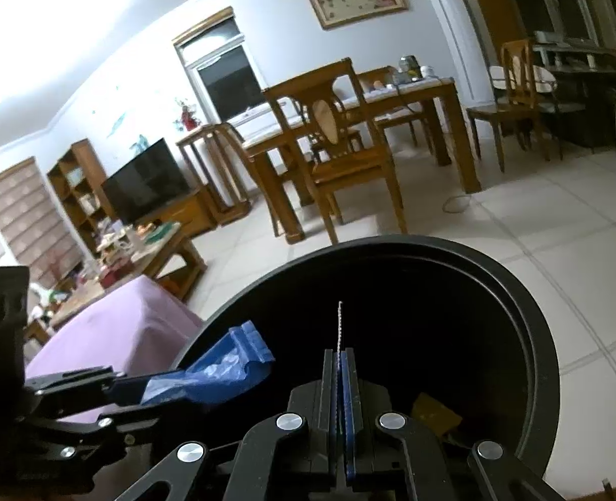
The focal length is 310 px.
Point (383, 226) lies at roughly 199.7 cm from the camera.
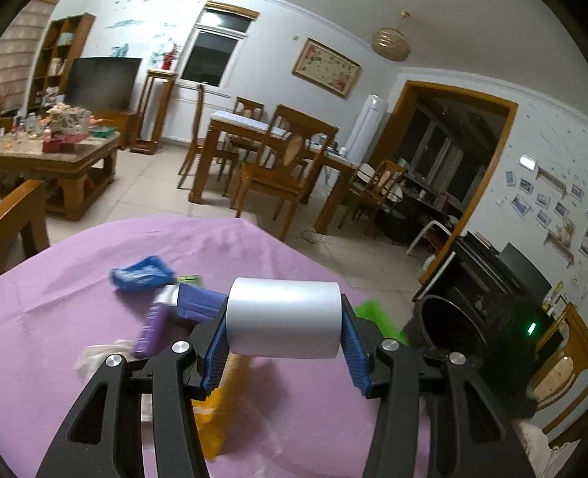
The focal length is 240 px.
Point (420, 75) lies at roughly 281.2 cm from the camera.
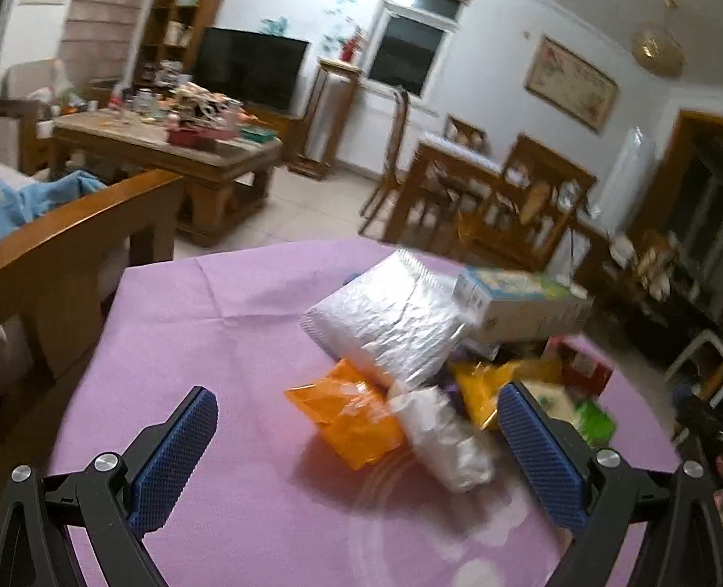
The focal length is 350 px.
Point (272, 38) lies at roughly 280.4 cm from the camera.
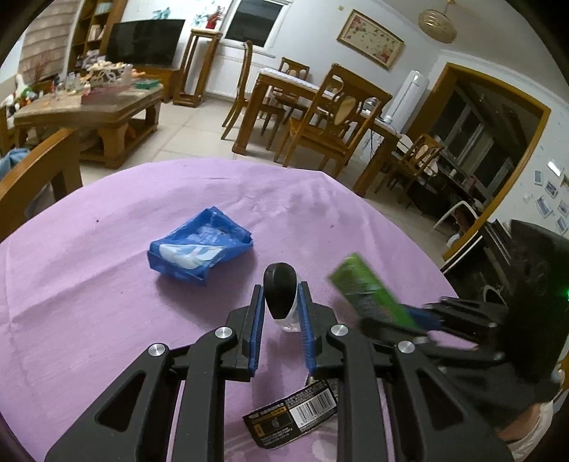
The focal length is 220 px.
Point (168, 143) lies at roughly 165.2 cm from the camera.
